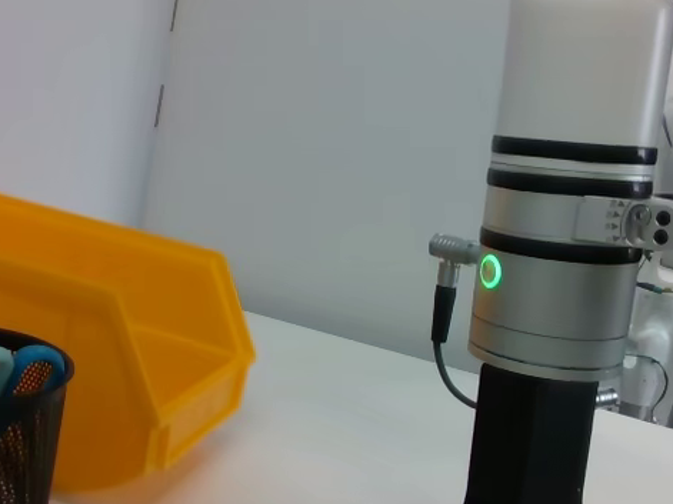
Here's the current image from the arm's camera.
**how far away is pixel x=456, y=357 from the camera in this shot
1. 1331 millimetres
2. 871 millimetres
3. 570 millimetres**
2

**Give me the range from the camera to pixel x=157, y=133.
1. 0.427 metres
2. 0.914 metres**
2

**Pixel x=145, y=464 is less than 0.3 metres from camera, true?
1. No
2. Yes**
1

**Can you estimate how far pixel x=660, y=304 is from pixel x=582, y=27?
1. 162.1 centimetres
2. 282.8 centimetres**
1

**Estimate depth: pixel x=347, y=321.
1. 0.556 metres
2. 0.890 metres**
2

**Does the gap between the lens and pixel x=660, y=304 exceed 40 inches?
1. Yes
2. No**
1

